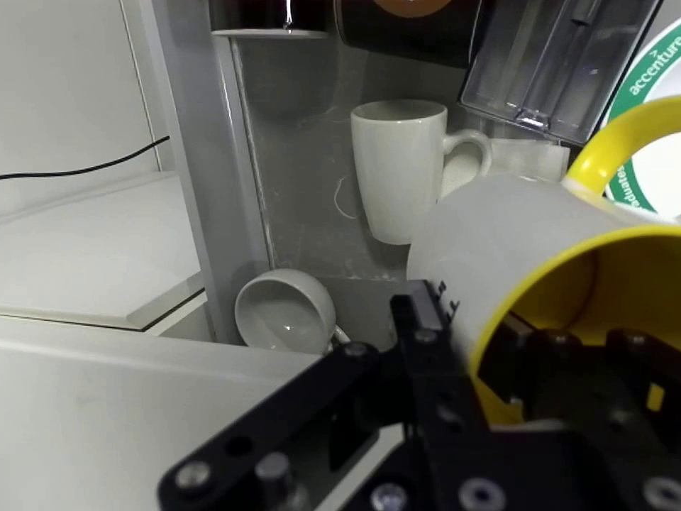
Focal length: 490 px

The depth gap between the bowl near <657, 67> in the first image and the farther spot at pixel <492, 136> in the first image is 9 cm.
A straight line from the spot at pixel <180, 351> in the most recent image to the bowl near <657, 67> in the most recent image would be 35 cm long.
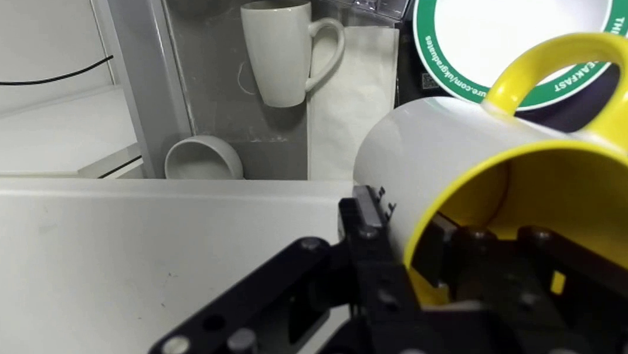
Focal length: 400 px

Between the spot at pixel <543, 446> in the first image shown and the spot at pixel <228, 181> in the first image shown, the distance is 41 cm.
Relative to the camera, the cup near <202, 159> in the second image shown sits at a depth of 52 cm.
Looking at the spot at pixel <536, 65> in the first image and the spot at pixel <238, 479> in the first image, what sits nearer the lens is the spot at pixel <238, 479> in the first image.
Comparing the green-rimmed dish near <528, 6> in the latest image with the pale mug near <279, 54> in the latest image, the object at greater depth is the pale mug.
